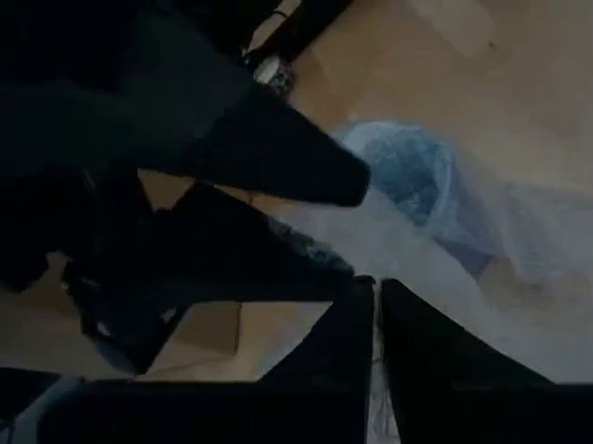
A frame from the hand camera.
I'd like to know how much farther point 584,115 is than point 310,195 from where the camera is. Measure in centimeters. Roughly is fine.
18
